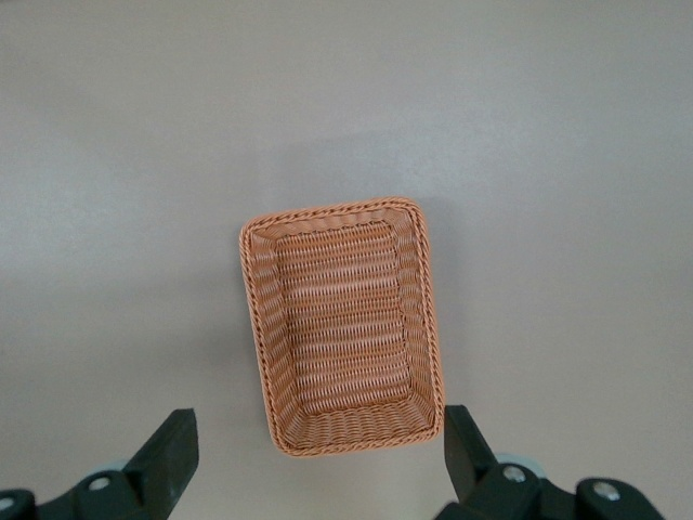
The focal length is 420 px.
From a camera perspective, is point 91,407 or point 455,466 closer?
point 455,466

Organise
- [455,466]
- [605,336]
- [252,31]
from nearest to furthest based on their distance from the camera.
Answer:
[455,466] < [252,31] < [605,336]

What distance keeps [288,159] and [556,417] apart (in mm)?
554

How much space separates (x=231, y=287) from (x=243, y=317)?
0.158 feet

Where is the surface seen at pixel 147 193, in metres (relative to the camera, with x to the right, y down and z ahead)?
(-0.289, -0.098, 0.599)

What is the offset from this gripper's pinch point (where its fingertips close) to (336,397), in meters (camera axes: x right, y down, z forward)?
(-0.009, 0.145, 0.468)

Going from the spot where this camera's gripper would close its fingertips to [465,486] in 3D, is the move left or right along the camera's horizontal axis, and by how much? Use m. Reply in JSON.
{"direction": "right", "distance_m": 0.045}

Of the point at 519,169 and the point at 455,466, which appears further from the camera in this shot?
the point at 519,169

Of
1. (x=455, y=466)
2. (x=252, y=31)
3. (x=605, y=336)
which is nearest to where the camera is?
(x=455, y=466)

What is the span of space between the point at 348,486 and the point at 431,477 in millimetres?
131

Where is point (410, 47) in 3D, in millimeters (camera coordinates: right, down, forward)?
(85, -293, 569)

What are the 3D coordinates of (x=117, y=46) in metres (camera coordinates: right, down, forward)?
(-0.320, -0.298, 0.574)

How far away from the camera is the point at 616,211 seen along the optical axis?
1.944 ft

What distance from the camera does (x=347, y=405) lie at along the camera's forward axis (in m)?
0.634

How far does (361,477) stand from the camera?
25.55 inches

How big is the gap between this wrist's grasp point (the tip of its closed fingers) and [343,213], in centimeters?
40.6

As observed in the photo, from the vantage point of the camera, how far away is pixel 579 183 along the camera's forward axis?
589 millimetres

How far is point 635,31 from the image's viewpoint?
22.12 inches

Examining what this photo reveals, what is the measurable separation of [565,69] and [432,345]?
0.418 meters

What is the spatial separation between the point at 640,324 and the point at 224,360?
620 mm

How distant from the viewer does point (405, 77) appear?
0.574 metres

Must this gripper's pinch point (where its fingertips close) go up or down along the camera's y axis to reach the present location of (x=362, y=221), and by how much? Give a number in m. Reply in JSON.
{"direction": "up", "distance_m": 0.116}

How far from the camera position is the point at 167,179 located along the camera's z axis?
596mm

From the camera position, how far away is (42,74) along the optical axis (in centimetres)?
58.0

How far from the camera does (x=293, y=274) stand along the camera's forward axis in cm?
60.7

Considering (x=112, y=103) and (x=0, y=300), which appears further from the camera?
(x=0, y=300)

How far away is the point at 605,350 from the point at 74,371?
0.803 m
